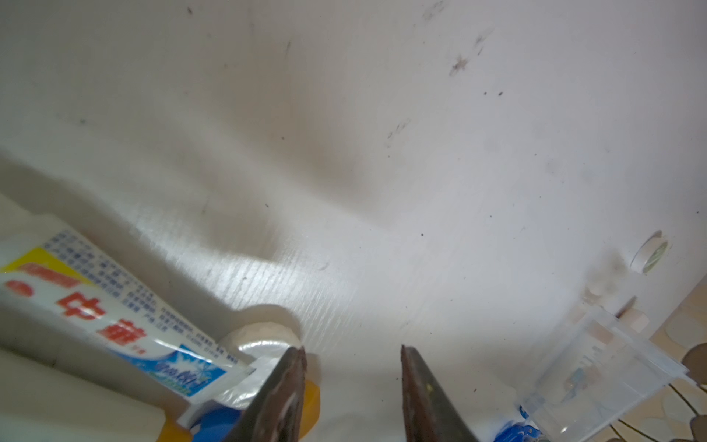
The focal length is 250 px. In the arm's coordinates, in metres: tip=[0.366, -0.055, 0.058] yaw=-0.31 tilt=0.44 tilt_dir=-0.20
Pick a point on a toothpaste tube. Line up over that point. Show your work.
Toothpaste tube: at (109, 316)
Where the gripper would land: (318, 291)
Error right in the image ≈ -0.072 m
Error up in the image ≈ 0.026 m (measured in the arm's xy plane; from this camera angle, the point appears below the landing spot)
Image right, in the arm's axes = (cos(yaw), sin(yaw)) = (cos(-0.31), sin(-0.31)) = (0.952, -0.305)
Image up, in the arm's axes = (-sin(yaw), cos(yaw)) = (0.305, 0.952)
Move = error right × image right + error up × image up = -0.072 × (0.952, -0.305) + 0.026 × (0.305, 0.952) = (-0.061, 0.047) m
Goal = tip + move = (0.366, -0.055) + (-0.061, 0.047) = (0.305, -0.008) m
Length of the move = √((-0.061)² + 0.047²) = 0.077 m
Lined up before the move (within 0.02 m)? 0.077 ≥ 0.02, so no
